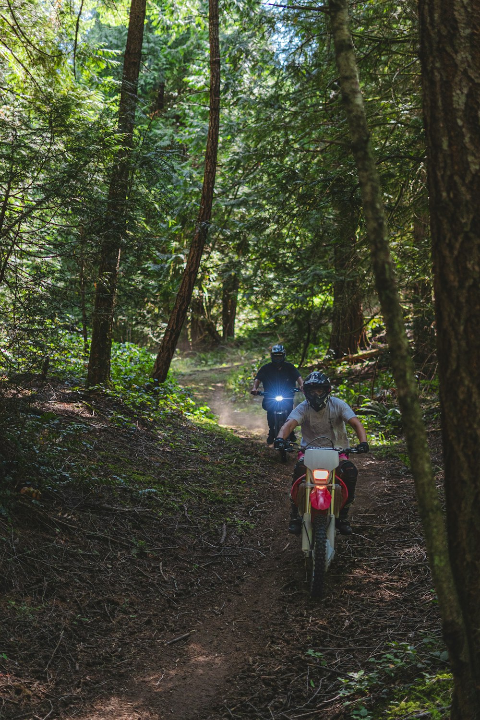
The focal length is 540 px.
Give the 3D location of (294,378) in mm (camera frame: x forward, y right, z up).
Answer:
(10961, 1116, -375)

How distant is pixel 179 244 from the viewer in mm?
20344

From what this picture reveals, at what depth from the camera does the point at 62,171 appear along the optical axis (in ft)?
19.9

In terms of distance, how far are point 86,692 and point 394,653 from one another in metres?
2.19

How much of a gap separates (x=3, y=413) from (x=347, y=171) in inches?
205

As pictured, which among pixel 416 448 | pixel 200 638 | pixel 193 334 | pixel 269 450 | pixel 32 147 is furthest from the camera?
pixel 193 334

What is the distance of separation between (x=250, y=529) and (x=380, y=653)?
3.44 m

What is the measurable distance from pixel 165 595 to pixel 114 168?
18.6ft

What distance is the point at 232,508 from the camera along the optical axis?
7758 millimetres

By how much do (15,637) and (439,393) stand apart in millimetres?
3506

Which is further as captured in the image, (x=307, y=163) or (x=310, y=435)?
(x=307, y=163)

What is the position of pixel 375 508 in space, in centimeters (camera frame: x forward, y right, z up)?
(744, 186, -205)

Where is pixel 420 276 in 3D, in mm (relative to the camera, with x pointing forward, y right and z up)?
(9570, 3205, 1486)

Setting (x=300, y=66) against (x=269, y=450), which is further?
(x=269, y=450)

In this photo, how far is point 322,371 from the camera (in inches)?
697

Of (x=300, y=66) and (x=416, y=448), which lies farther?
(x=300, y=66)

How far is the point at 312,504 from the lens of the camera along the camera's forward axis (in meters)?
5.28

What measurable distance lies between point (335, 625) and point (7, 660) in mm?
2567

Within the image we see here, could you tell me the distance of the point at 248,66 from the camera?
1306 centimetres

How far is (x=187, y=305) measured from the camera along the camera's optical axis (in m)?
12.9

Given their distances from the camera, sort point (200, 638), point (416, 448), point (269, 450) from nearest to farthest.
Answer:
1. point (416, 448)
2. point (200, 638)
3. point (269, 450)

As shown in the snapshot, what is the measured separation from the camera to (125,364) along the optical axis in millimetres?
14250

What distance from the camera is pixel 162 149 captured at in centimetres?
918
